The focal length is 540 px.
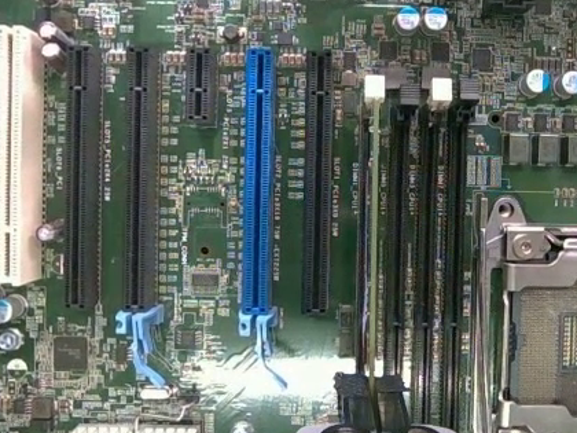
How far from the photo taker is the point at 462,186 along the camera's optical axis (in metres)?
0.186

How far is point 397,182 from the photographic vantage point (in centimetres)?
18.8

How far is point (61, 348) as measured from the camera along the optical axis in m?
0.204

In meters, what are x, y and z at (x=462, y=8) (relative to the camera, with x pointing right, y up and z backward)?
(0.062, 0.074, -0.184)

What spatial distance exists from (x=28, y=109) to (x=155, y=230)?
0.058 meters

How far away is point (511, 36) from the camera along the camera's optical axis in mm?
183

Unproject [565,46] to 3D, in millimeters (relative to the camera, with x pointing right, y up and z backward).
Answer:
(99, 61, -182)

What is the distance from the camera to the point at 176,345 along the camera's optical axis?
200 millimetres

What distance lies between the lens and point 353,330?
7.66 inches

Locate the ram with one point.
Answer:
(374, 239)

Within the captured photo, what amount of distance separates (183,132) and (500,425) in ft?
0.502

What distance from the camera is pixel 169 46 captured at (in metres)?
0.194

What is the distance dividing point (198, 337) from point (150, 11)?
117mm

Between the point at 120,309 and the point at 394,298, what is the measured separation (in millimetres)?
98

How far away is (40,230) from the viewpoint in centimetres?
19.0
